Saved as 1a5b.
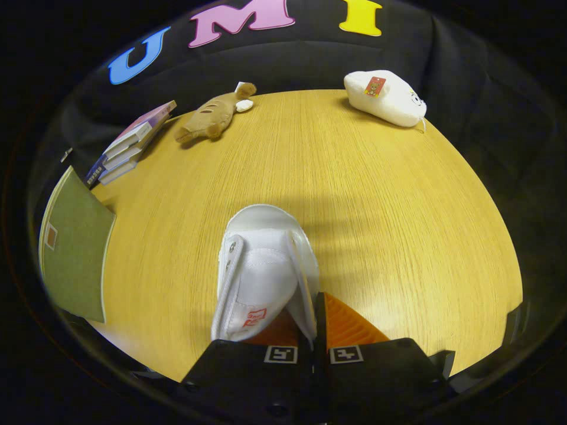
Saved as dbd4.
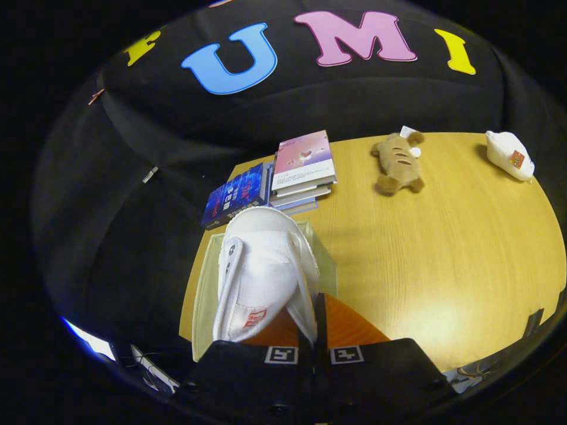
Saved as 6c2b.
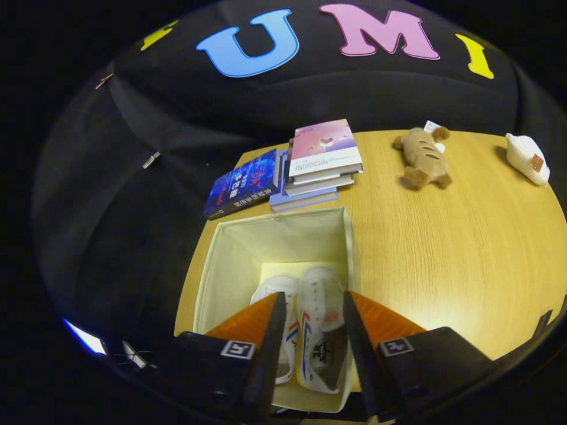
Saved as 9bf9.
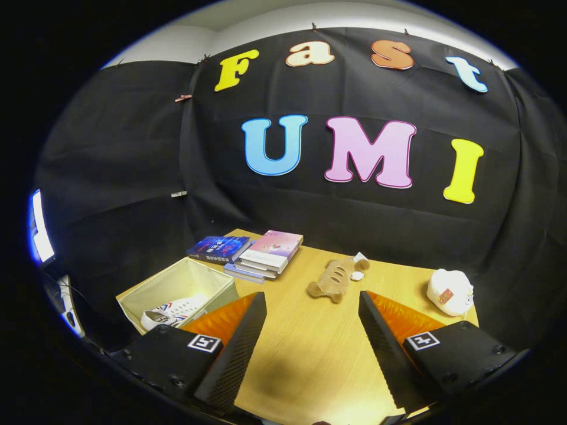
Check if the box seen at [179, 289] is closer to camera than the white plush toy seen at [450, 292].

No.

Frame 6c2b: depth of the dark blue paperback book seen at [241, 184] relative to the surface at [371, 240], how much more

Approximately 17.7 cm.

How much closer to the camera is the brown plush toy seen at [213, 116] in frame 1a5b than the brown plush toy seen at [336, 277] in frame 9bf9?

19.4 cm.

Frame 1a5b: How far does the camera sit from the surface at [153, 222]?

Approximately 27.8 cm.

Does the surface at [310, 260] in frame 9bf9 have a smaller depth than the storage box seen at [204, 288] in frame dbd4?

No.

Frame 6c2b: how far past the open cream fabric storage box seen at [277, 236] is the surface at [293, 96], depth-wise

Approximately 26.5 cm.

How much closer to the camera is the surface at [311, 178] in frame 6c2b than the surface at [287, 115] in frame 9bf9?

34.4 cm.

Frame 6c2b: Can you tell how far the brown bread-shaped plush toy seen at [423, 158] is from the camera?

Approximately 33.3 cm.

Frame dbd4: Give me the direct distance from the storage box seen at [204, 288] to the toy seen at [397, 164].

Approximately 49.3 cm.

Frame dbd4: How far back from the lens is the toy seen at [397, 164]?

Approximately 38.9 cm.

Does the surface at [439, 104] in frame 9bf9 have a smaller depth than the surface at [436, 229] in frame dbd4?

No.

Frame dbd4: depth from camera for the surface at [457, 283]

Approximately 22.8 cm.

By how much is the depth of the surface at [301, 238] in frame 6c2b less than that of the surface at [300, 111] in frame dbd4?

32.9 cm.

